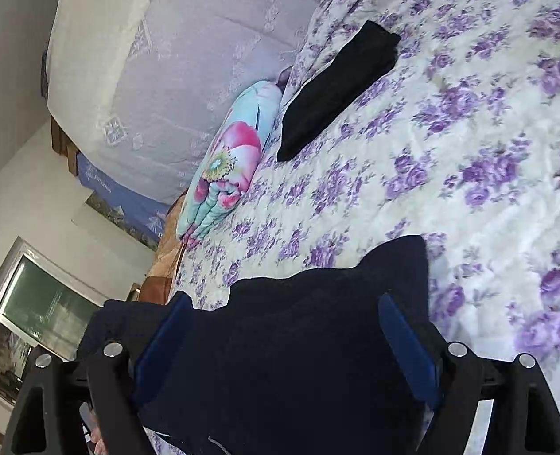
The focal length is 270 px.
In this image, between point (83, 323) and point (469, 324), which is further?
point (83, 323)

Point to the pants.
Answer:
(294, 362)

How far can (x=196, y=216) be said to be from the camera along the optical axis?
75.3cm

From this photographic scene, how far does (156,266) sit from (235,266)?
602mm

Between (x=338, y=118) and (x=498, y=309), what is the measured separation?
0.369 metres

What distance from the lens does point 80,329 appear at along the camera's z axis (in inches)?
57.29

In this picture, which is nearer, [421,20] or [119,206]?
[421,20]

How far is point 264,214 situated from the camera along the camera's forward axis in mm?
466

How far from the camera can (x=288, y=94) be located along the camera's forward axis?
70.5 centimetres

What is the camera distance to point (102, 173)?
1.478 meters

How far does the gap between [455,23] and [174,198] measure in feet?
4.471

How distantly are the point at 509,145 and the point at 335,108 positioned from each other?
0.313 meters

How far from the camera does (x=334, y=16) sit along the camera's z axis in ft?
1.620

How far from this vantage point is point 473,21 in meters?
0.189

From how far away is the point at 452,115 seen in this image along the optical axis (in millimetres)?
182

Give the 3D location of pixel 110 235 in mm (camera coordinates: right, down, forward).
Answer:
(-1261, 63, 1741)

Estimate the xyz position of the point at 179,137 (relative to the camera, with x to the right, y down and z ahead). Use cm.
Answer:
(-41.5, -36.7, 101.8)

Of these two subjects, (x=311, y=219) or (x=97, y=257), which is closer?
(x=311, y=219)
